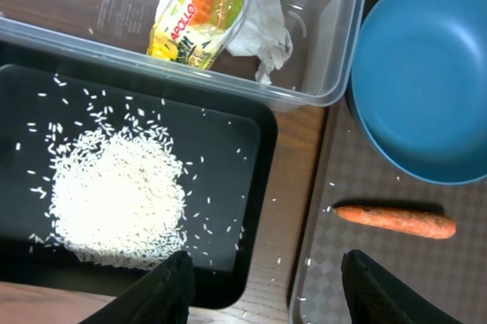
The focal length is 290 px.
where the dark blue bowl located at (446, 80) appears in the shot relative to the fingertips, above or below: Above.
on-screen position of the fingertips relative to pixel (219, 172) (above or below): Below.
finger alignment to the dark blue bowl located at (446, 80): Right 204mm; up 11mm.
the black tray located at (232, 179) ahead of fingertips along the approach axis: 185mm.
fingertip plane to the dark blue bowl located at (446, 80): 264mm.
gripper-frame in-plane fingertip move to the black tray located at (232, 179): Left 33mm; down 72mm.
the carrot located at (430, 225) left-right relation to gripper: Right.
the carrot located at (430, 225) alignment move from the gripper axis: Right 168mm; down 116mm.
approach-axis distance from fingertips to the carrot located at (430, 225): 167mm.
